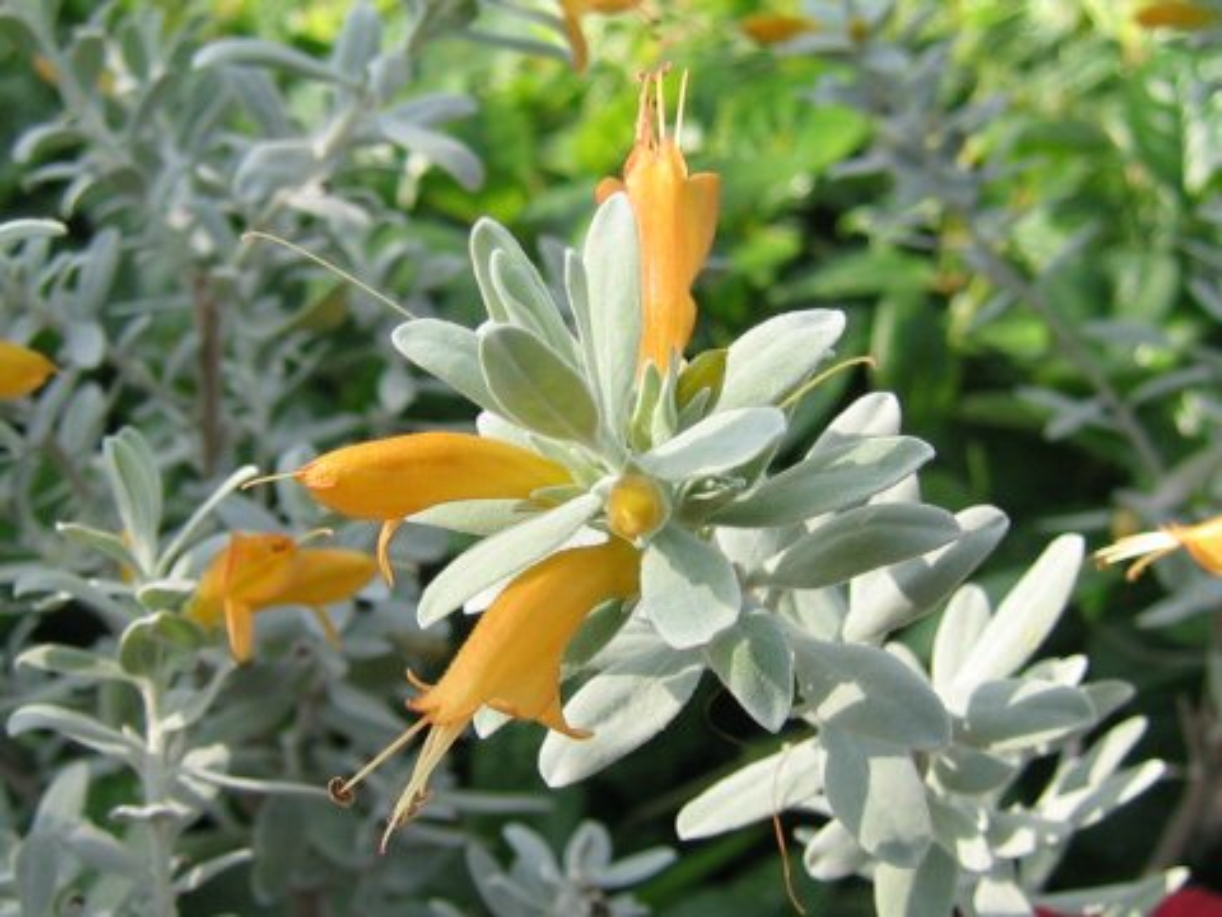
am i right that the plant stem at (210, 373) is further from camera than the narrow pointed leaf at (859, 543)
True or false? true
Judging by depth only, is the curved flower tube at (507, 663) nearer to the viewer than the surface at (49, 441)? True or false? true
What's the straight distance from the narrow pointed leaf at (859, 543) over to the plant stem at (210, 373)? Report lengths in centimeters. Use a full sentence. Taking depth into account, the narrow pointed leaf at (859, 543) and the plant stem at (210, 373) are 15.2 centimetres apart.
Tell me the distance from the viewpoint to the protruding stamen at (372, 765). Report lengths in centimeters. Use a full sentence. From the lens, the protruding stamen at (372, 765) is about 22.1 centimetres away.
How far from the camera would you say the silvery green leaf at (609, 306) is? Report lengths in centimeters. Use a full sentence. The silvery green leaf at (609, 306) sits 22.7 centimetres from the camera.
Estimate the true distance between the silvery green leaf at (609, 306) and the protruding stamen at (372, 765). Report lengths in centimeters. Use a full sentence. The distance from the silvery green leaf at (609, 306) to the protruding stamen at (372, 765) is 4.6 centimetres.
